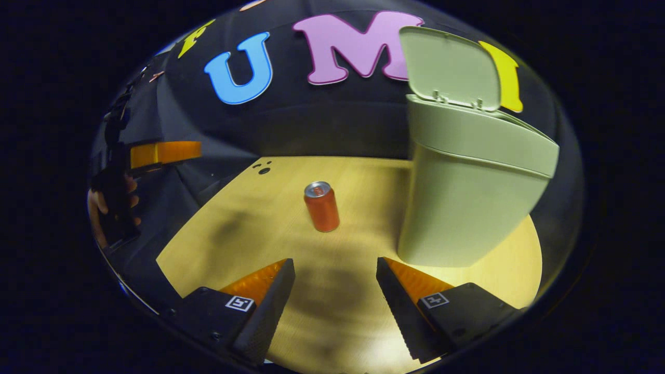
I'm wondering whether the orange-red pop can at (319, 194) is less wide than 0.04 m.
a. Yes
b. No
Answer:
b
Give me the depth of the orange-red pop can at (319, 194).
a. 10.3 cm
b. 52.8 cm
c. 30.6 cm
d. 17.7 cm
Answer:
c
